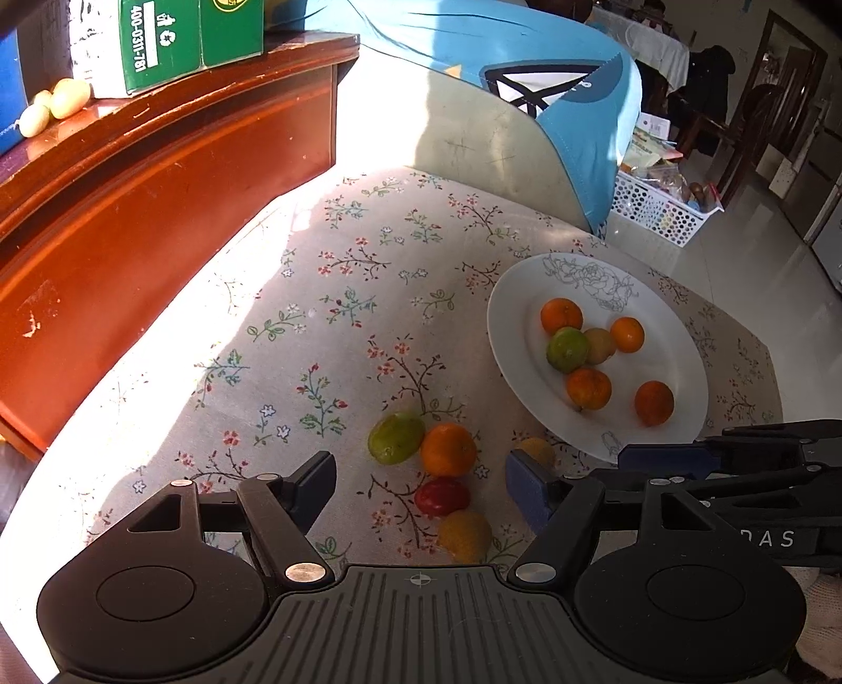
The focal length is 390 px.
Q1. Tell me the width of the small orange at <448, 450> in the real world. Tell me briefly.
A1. I'd say 1.3 in.

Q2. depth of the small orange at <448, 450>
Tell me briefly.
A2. 8.1 in, roughly.

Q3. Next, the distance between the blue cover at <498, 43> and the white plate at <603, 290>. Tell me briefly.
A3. About 10.1 in, straight-line.

